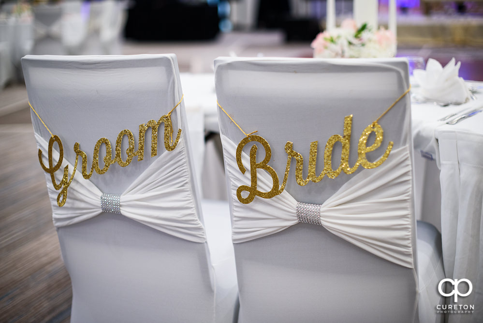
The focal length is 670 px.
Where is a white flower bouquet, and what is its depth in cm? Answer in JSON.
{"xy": [354, 42], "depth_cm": 204.6}
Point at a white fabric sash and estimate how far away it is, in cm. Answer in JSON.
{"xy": [342, 212], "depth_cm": 143.4}
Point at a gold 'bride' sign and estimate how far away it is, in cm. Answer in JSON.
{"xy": [311, 158], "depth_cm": 141.1}
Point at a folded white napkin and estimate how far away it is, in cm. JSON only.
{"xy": [442, 82], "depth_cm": 187.8}
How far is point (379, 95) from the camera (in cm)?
134.1
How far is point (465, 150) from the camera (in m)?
1.58
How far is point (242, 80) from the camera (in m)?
1.41
